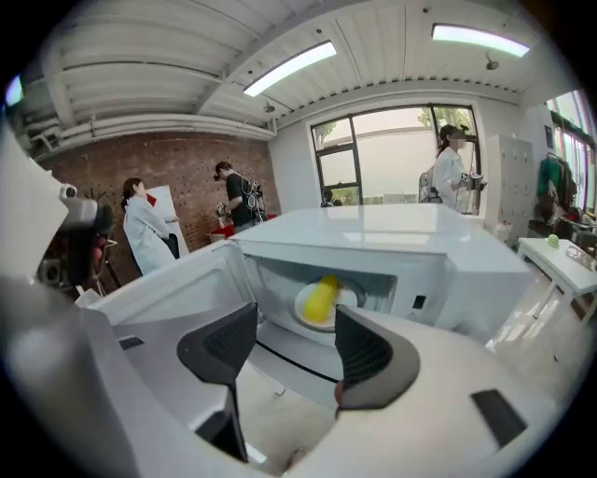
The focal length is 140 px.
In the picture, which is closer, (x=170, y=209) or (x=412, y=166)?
(x=170, y=209)

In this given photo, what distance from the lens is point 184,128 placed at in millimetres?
1526

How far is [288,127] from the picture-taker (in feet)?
9.421

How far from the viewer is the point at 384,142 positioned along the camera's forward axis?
89.06 inches

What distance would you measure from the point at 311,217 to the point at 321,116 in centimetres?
330.7

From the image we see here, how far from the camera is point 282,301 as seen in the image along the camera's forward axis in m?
0.365

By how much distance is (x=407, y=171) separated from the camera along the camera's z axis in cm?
225.3

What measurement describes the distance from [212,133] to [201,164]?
71.6cm

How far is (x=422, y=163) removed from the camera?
2.042 meters

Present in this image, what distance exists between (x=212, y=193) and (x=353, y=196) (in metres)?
2.868

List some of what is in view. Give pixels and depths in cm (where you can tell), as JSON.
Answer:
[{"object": "ribbed white ceiling", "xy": [186, 56]}, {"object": "brick wall", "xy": [182, 168], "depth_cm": 176.0}]

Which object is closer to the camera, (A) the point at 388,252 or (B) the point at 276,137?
(A) the point at 388,252

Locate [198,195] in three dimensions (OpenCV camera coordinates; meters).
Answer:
(-1.682, -0.692, 2.037)

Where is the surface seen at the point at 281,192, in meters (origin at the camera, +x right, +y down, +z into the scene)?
(-0.454, -1.177, 3.669)

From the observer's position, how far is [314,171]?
302.7 cm

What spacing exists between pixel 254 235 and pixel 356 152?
3.215 meters

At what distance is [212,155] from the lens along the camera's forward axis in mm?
2149

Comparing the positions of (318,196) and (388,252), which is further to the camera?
(318,196)
